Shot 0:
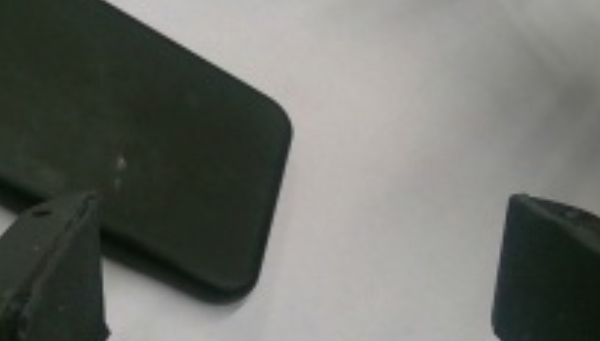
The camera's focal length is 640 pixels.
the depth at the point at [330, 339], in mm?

197 millimetres, roughly.

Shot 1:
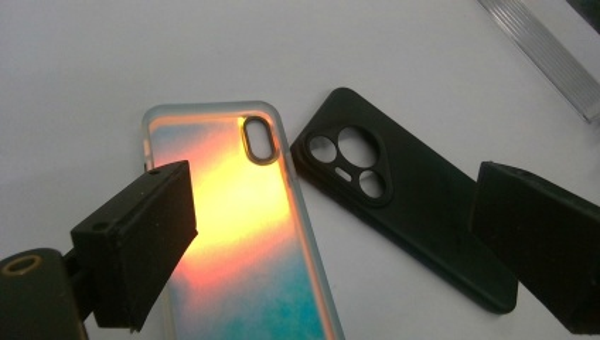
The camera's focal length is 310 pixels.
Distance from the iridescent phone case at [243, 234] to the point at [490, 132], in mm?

That's roughly 231 millimetres.

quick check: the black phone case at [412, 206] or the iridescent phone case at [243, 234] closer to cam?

The iridescent phone case, I think.

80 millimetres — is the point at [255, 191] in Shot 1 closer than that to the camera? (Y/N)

N

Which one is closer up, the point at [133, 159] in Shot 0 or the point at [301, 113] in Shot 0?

The point at [133, 159] in Shot 0, I think.

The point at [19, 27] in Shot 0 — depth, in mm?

Roughly 175 millimetres from the viewpoint.

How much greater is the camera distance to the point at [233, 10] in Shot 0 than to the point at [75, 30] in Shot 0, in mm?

I'd say 61 millimetres.

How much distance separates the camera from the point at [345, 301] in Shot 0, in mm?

Maybe 208 millimetres.

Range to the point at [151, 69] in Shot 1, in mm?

Estimated at 177 millimetres.

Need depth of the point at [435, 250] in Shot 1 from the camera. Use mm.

Roughly 181 millimetres from the viewpoint.

